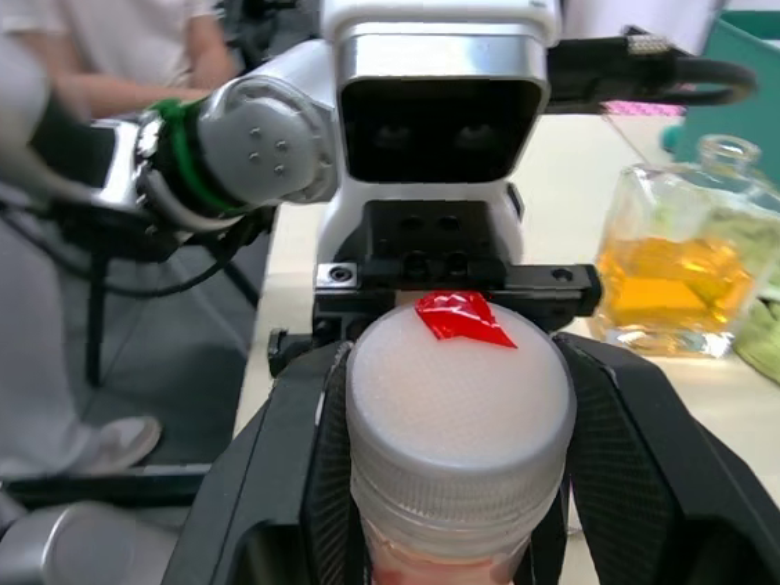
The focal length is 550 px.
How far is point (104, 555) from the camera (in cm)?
36.4
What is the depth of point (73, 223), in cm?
28.1
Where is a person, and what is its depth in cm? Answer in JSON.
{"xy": [140, 46], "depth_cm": 97.1}
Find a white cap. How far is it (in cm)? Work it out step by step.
Location: (459, 390)
Edges: (350, 431), (570, 431)
Apparent span = 570 - 350 = 220 px
True span ≈ 3.3 cm
Distance from the camera = focal length * true span / apparent span = 550 * 3.3 / 220 = 8.2 cm
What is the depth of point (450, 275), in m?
0.134
